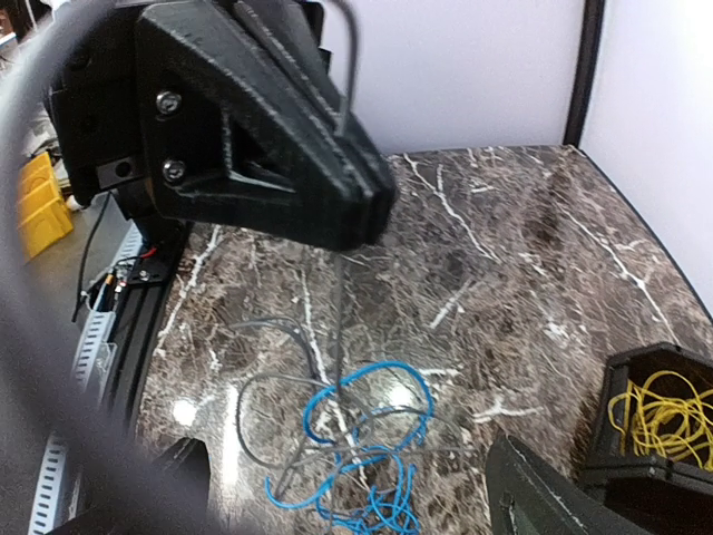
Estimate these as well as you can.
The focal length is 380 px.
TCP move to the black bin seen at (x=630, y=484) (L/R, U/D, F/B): right by 21.7 cm, then down by 15.0 cm, then forward by 5.2 cm
